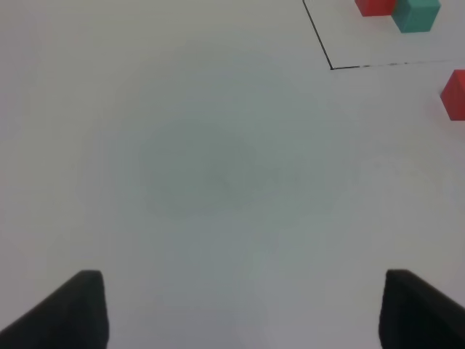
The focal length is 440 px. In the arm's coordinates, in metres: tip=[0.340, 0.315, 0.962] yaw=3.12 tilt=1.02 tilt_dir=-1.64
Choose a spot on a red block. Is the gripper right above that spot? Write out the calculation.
Red block: at (453, 96)
Spot straight below the gripper: below the picture
Gap right in the picture ≈ 0.245 m
Gap up in the picture ≈ 0.293 m
Picture right, in the arm's axes = (cos(yaw), sin(yaw)) = (cos(3.12), sin(3.12)) = (-1.000, 0.022)
Picture up, in the arm's axes = (-sin(yaw), cos(yaw)) = (-0.022, -1.000)
Move = gap right × picture right + gap up × picture up = 0.245 × (-1.000, 0.022) + 0.293 × (-0.022, -1.000) = (-0.251, -0.288) m
Target = tip + move = (0.340, 0.315) + (-0.251, -0.288) = (0.089, 0.027) m
Distance to move = √((-0.251)² + (-0.288)²) = 0.382 m
Lined up (within 0.02 m)? 0.382 ≥ 0.02, so no
